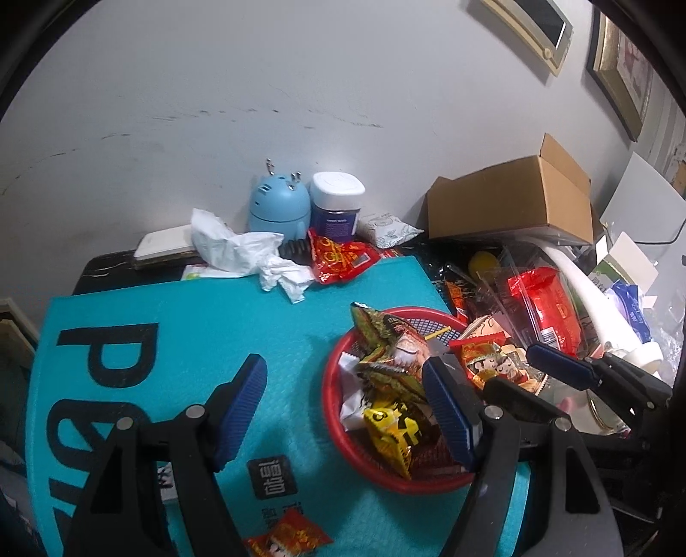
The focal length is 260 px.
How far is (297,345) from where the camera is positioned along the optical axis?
0.27 m

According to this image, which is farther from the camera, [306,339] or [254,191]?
[254,191]

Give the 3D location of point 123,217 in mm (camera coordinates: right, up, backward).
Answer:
(-338, 112, -293)

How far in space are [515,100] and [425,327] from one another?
1.447 feet

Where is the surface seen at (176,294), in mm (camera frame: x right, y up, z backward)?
(-206, -7, -282)

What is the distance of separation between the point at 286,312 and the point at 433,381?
222mm

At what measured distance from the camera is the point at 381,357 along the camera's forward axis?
0.17 m

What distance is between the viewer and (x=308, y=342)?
0.28 meters

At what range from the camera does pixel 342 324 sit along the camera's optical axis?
0.989ft

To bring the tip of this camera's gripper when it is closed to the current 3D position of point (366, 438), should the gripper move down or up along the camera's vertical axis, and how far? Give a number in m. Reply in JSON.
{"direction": "down", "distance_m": 0.088}

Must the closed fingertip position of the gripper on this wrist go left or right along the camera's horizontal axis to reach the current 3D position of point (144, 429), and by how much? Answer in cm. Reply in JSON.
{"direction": "left", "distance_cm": 6.5}

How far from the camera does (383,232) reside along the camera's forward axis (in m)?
0.38

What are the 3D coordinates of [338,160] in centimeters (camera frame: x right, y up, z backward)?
(-0.4, 18.7, -34.7)

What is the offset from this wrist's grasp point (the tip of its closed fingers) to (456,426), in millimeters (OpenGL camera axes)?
(38, -10, 58)

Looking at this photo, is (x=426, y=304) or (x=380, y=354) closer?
(x=380, y=354)

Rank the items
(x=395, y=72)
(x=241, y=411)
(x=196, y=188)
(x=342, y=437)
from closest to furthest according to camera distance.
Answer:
(x=241, y=411), (x=342, y=437), (x=395, y=72), (x=196, y=188)

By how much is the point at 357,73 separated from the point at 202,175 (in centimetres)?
24.8

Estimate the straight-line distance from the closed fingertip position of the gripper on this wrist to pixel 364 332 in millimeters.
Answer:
84

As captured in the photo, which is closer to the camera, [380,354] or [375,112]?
[380,354]

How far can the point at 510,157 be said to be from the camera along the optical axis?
39.7cm

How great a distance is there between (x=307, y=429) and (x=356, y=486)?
0.232 ft

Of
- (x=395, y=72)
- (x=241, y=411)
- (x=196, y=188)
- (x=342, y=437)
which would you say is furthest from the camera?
(x=196, y=188)

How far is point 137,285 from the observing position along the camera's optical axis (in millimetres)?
281

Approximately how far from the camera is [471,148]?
37.3cm

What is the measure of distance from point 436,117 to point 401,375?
1.215ft

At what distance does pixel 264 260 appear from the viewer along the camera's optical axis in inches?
11.69

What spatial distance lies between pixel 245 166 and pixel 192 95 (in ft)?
0.43
